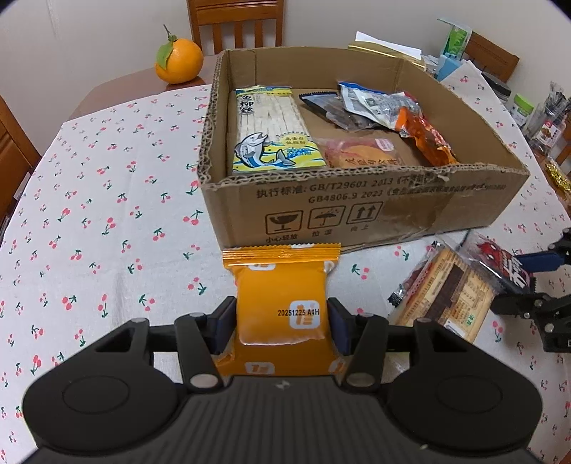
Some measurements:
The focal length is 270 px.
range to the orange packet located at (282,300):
5.3 inches.
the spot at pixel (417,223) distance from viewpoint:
6.7 inches.
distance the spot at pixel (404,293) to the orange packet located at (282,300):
3.6 inches.
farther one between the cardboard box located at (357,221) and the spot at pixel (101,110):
The spot at pixel (101,110).
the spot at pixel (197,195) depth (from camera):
8.5 inches.
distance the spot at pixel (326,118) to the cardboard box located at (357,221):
6.2 inches.
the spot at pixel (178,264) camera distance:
7.1 inches.
